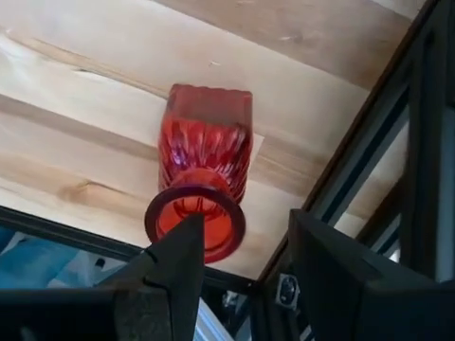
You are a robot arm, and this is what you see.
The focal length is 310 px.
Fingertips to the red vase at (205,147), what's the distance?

I estimate 1.7 in.

